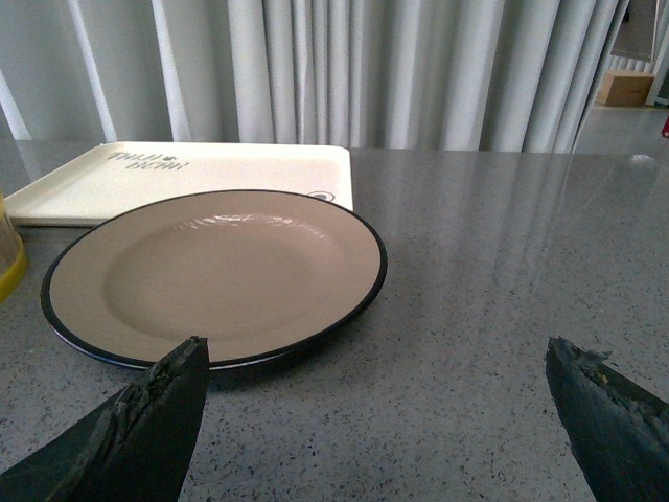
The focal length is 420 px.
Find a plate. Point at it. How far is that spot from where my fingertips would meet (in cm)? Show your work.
Where the fingertips would meet: pixel (367, 349), depth ≈ 10.0 cm
Plate: pixel (252, 271), depth ≈ 33.5 cm
Forward = object depth - fingertip depth = 33.5 - 10.0 = 23.5 cm
Right of the fingertips ≈ -7.4 cm
Down from the fingertips ≈ -1.0 cm
Total distance = √(forward² + right² + down²) = √(23.5² + (-7.4)² + (-1.0)²) = 24.7 cm
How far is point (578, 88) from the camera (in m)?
0.645
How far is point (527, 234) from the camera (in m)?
0.436
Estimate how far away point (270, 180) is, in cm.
55.2
